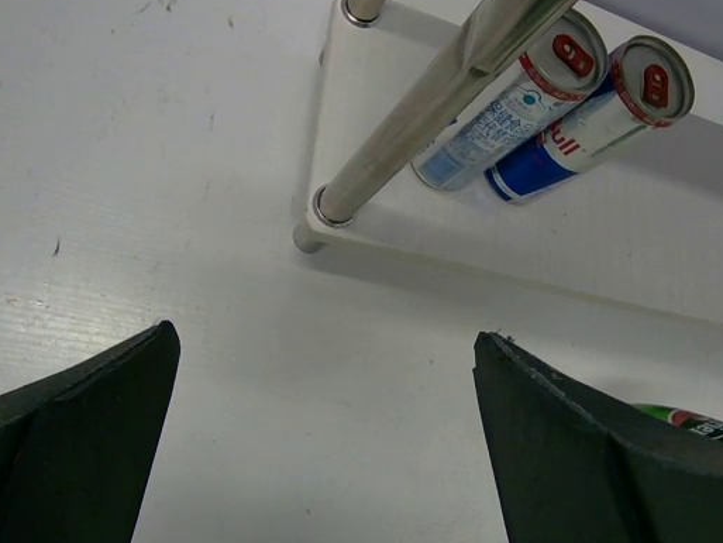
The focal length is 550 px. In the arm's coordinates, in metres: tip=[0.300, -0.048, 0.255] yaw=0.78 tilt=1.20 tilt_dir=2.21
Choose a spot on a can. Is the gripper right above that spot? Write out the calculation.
Can: pixel (647, 92)
Spot straight below the gripper: (211, 400)
Gap right in the image ≈ 0.192 m
Gap up in the image ≈ 0.156 m
Image right, in the arm's axes = (cos(yaw), sin(yaw)) = (cos(0.78), sin(0.78)) = (0.711, 0.703)
Image up, in the arm's axes = (-sin(yaw), cos(yaw)) = (-0.703, 0.711)
Move = gap right × image right + gap up × image up = 0.192 × (0.711, 0.703) + 0.156 × (-0.703, 0.711) = (0.027, 0.246) m
Goal = tip + move = (0.300, -0.048) + (0.027, 0.246) = (0.327, 0.198) m
Distance to move = √(0.027² + 0.246²) = 0.247 m
Lined up (within 0.02 m)? 0.247 ≥ 0.02, so no
